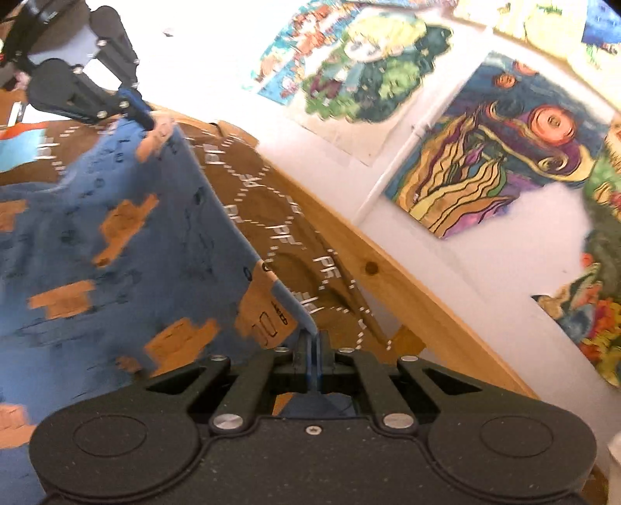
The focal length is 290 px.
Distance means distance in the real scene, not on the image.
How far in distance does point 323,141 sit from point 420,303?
0.36m

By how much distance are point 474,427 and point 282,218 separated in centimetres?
37.2

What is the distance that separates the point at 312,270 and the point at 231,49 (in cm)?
87.2

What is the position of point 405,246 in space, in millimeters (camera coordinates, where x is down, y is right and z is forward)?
(-35, 144, 445)

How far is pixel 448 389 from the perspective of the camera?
73 mm

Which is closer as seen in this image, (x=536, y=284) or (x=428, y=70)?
(x=536, y=284)

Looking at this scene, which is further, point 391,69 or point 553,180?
point 391,69

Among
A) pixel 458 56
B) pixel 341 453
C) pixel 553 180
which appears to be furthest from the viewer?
pixel 458 56

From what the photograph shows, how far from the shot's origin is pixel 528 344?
13.02 inches

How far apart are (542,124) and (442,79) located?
0.633ft

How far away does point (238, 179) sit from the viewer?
397mm

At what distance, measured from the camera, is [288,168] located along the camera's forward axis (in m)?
0.58

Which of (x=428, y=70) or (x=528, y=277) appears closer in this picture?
(x=528, y=277)

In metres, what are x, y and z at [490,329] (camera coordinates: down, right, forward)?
(0.091, 0.260, 0.366)

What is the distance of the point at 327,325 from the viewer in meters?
0.36

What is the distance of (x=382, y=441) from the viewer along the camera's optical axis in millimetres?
49

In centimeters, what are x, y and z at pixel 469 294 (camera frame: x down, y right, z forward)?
(4.0, 23.0, 38.8)

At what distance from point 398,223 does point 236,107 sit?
57.1cm

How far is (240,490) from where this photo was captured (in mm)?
36

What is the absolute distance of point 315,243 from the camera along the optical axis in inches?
15.91

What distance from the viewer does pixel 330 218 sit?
44.4 cm

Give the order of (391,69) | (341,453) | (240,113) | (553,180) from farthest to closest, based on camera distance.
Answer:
(240,113) > (391,69) > (553,180) > (341,453)
